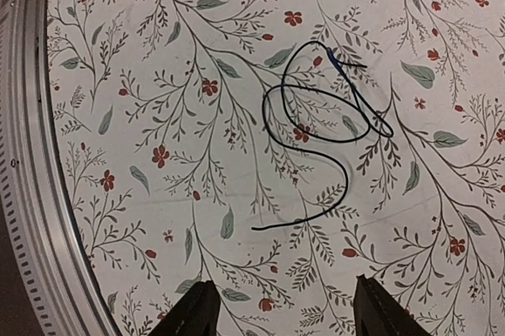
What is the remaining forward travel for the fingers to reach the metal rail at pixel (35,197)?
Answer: about 14.2 cm
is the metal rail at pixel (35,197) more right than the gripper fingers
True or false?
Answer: false
